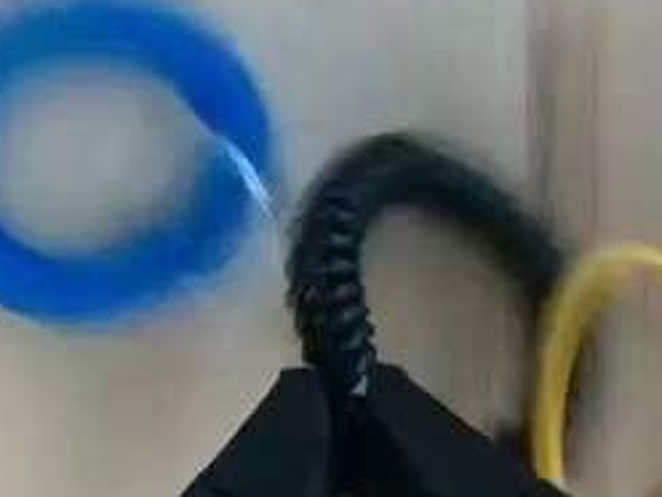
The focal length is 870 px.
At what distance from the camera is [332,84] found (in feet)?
0.436

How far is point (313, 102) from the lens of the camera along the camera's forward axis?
133 millimetres

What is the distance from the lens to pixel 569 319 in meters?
0.132

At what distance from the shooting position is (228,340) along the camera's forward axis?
5.38 inches

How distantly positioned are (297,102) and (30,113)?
0.139ft

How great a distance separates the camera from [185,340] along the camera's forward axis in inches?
5.39

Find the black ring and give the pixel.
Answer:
(393, 263)

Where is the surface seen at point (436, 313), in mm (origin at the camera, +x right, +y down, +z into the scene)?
(16, 10, 134)

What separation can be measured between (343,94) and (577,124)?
0.035 metres

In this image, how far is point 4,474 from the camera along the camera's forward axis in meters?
0.140

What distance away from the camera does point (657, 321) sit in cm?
13.3

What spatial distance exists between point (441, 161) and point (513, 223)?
14mm

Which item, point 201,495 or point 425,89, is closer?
point 201,495

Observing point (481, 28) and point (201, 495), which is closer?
point (201, 495)

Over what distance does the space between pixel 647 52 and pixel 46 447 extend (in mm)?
111

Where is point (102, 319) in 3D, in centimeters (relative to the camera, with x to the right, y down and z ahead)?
(-3.6, 1.1, 13.5)

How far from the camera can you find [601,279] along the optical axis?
133 mm

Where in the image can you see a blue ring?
(84, 142)

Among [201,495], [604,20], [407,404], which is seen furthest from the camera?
[604,20]

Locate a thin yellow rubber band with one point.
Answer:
[641,372]
